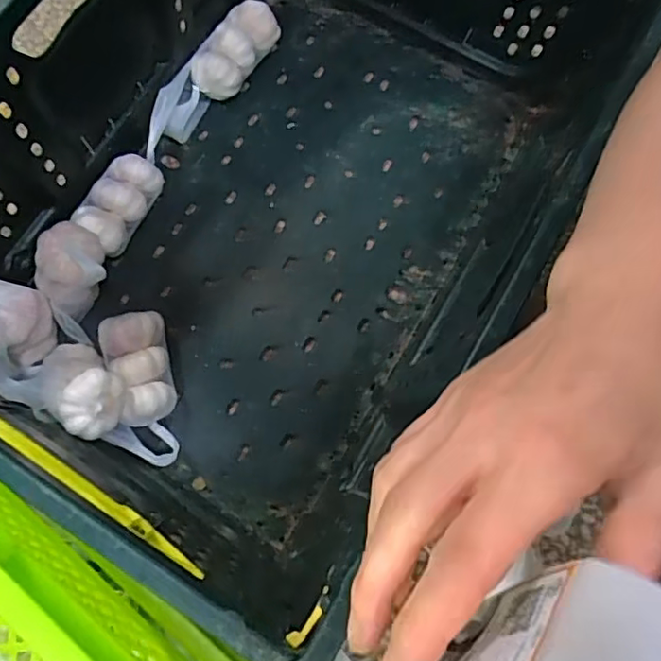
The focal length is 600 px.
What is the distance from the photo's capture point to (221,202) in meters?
0.654

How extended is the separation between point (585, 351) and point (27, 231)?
51.0cm

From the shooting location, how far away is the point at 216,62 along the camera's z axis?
0.606 meters

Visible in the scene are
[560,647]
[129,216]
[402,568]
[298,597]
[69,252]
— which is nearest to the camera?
[560,647]

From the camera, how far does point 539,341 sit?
0.248 metres

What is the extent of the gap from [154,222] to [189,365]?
0.165 meters

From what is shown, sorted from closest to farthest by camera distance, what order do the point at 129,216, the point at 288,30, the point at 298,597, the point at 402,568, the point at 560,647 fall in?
1. the point at 560,647
2. the point at 402,568
3. the point at 298,597
4. the point at 129,216
5. the point at 288,30

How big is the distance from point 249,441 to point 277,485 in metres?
0.050

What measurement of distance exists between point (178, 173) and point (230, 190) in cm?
6.3

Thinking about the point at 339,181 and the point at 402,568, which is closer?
the point at 402,568

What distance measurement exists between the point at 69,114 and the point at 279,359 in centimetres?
31.5

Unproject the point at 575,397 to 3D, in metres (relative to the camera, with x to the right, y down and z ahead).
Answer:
(0.083, 0.022, 0.224)

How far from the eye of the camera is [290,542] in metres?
0.587

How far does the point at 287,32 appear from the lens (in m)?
0.656

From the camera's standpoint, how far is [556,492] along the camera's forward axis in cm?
21.3

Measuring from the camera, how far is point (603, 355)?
23.4cm

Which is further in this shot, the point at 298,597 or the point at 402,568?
the point at 298,597

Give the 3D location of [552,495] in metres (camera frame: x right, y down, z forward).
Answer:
(0.070, 0.052, 0.213)

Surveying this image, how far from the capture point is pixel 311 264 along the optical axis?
0.652 metres

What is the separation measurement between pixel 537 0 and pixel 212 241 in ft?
1.302

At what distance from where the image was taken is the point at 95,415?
50.5cm

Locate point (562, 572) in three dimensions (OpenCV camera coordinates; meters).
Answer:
(0.075, 0.078, 0.220)
